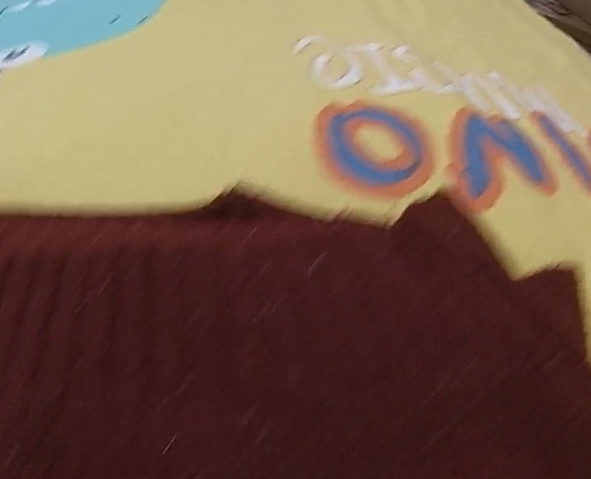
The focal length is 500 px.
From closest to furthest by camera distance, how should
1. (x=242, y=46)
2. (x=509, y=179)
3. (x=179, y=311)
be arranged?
(x=179, y=311)
(x=509, y=179)
(x=242, y=46)

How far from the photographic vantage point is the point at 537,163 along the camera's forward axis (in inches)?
12.92

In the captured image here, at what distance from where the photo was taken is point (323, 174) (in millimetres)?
282

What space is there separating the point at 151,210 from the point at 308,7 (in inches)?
16.33

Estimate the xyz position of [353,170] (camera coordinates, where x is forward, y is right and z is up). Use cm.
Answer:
(28.8, 3.4, 4.1)

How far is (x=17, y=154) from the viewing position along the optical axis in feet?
0.944

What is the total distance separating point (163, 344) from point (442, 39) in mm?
494

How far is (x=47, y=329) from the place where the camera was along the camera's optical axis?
17.3cm

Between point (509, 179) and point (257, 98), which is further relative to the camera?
point (257, 98)

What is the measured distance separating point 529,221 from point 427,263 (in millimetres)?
110

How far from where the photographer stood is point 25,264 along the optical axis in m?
0.197

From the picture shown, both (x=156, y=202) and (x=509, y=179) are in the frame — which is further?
(x=509, y=179)

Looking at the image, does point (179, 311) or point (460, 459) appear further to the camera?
point (179, 311)

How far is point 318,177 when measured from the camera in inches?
11.02

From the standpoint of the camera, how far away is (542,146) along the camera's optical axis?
13.95 inches

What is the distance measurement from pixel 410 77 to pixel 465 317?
276 mm

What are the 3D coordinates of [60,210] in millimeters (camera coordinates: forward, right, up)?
(243, -121, 20)

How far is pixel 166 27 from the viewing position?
47.3cm

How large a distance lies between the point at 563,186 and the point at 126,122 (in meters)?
0.296

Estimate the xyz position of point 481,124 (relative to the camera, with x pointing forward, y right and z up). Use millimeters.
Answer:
(349, 139, 91)

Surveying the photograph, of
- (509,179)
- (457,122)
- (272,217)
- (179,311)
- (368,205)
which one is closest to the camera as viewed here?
(179,311)

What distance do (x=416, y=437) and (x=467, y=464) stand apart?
2.0cm

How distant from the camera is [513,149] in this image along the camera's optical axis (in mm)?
333
